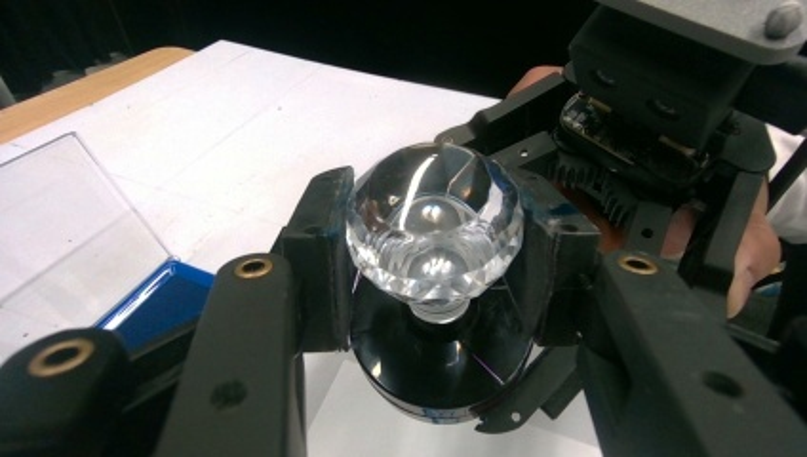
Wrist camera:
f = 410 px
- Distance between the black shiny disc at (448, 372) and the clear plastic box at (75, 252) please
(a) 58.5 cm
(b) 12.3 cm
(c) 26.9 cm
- c
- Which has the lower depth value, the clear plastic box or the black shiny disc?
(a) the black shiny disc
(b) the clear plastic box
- a
